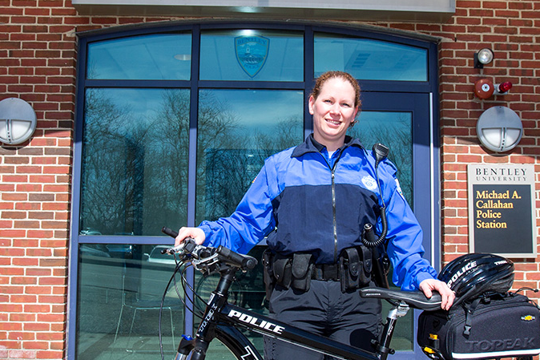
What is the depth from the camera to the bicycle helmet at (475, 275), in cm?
234.8
